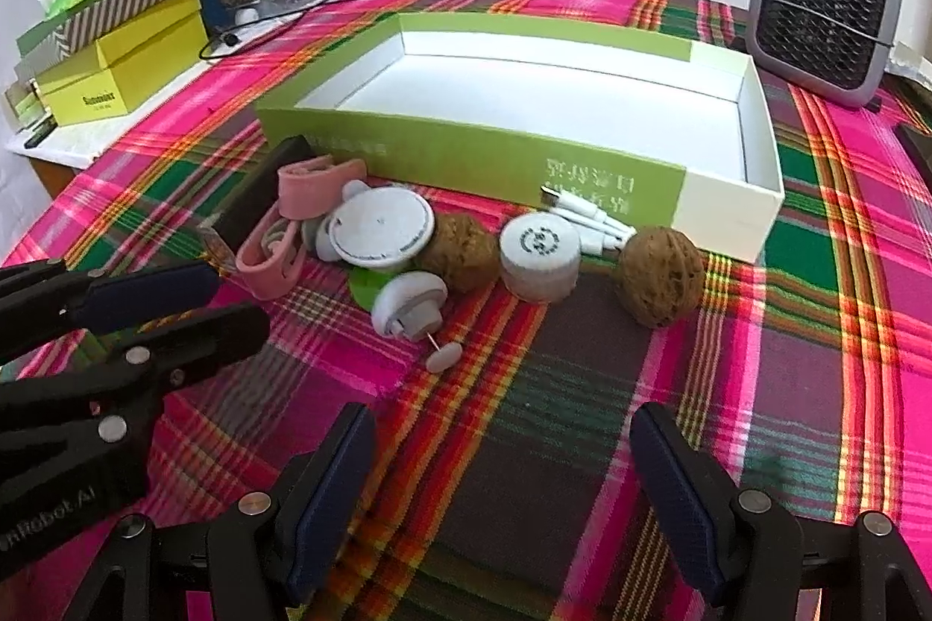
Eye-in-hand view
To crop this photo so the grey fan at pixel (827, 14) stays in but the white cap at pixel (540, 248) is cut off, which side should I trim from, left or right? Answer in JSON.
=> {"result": "left"}
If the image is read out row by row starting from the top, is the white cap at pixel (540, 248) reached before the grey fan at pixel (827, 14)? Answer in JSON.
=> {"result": "no"}
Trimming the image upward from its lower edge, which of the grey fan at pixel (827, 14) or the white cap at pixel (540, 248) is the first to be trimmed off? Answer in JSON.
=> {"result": "the white cap"}
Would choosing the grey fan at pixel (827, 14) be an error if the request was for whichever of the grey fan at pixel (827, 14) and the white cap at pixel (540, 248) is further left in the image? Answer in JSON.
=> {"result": "yes"}
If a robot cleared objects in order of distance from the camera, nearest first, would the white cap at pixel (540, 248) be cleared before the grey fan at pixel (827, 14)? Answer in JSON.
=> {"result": "yes"}
